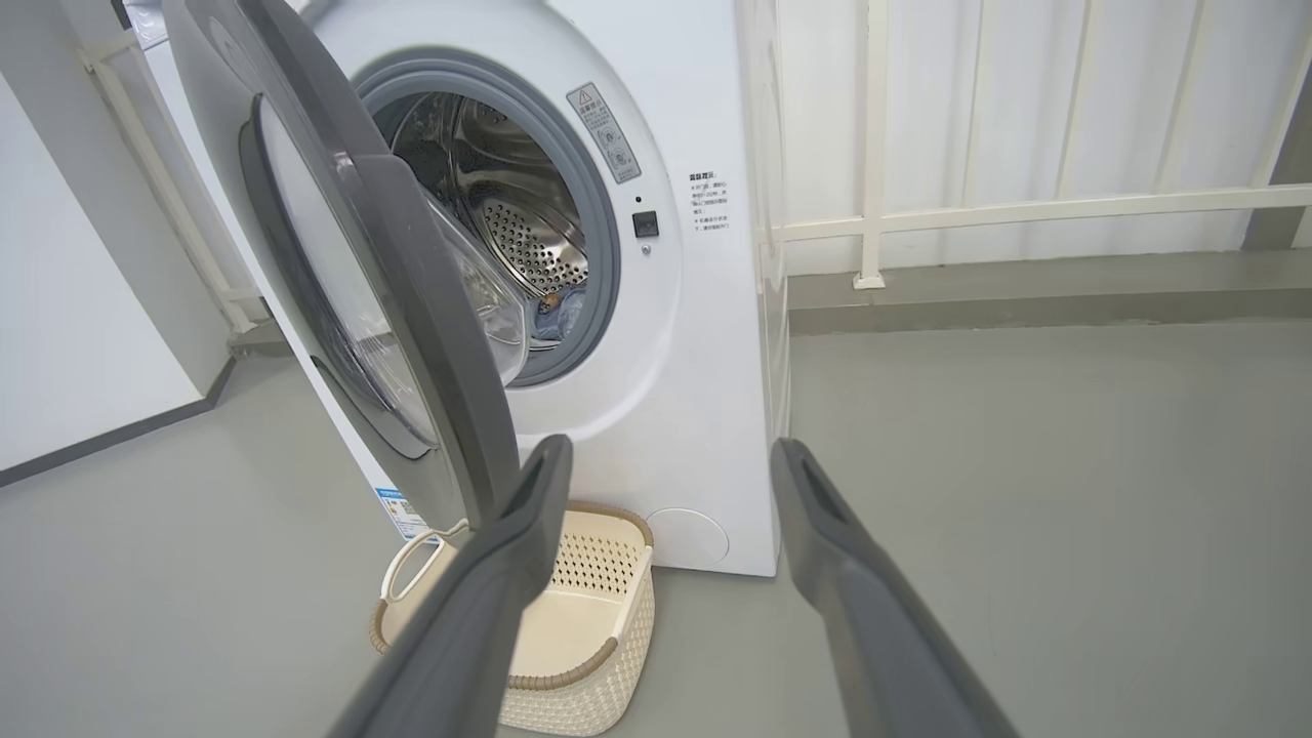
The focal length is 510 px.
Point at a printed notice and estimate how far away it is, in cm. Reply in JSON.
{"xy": [708, 186], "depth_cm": 39.7}
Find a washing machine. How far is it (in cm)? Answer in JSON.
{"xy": [489, 167], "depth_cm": 76.6}
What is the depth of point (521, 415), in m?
0.591
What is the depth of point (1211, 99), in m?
0.902
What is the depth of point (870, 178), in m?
1.024
